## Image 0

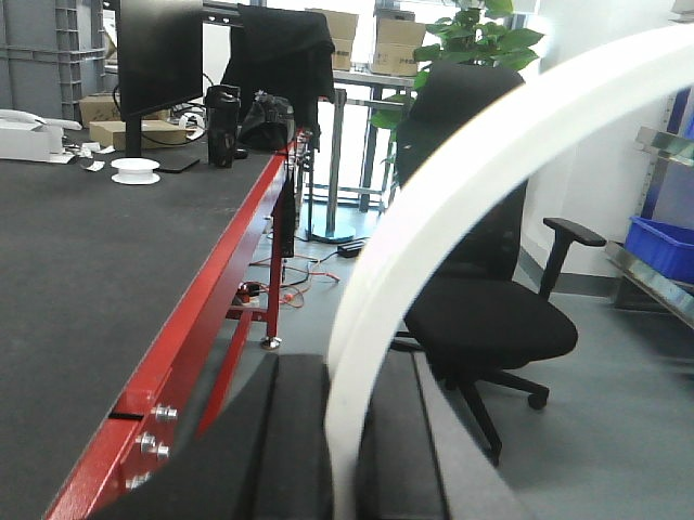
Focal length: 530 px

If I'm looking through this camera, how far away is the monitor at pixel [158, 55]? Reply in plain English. Around 1.305 m.
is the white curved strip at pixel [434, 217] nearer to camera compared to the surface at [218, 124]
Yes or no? Yes
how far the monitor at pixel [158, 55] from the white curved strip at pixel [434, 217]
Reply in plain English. I get 1.360 m.
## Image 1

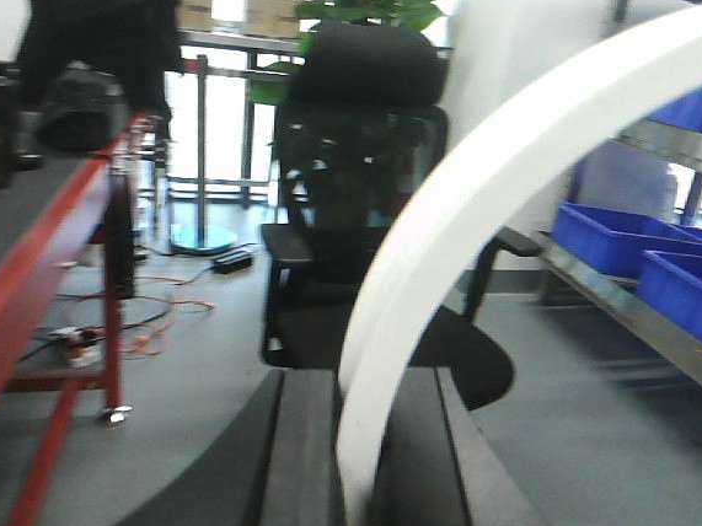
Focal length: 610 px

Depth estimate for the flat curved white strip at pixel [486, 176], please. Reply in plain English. Its depth is about 0.082 m.
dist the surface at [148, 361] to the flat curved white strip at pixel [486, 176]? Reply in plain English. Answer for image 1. Looks like 1.974 m.
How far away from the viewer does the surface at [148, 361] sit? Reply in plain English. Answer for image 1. Around 1.926 m.
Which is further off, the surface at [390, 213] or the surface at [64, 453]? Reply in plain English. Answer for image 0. I'd go with the surface at [64, 453].
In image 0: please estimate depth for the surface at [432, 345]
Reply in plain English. 1.444 m.
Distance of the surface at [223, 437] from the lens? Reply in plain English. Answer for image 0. Its depth is about 0.083 m.
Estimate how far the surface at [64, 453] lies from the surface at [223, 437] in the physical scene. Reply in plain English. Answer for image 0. About 0.468 m apart.
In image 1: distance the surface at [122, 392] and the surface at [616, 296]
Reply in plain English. Estimated: 1.495 m.
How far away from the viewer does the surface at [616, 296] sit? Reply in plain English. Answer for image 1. Approximately 1.967 m.
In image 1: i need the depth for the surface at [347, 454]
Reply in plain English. Roughly 0.090 m from the viewpoint.
